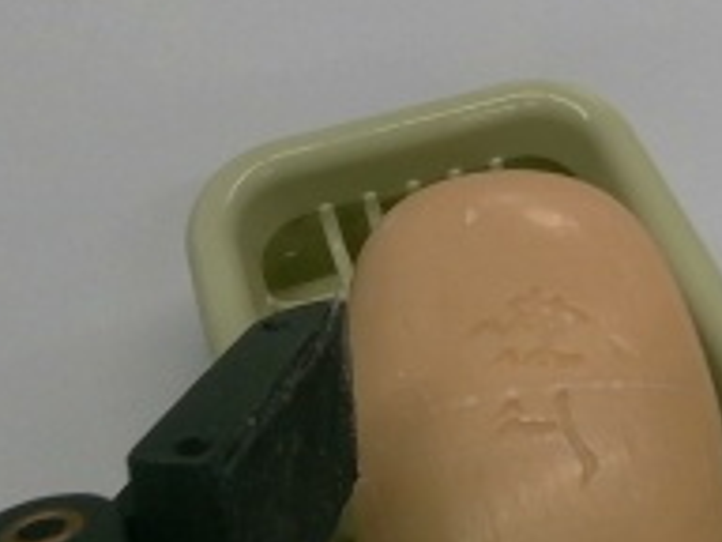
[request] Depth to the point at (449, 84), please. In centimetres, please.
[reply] 20.5
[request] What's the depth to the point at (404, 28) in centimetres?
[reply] 21.7
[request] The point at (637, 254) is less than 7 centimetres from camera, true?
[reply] no
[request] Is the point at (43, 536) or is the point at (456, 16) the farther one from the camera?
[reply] point at (456, 16)
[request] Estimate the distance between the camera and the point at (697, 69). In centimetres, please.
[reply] 20.1
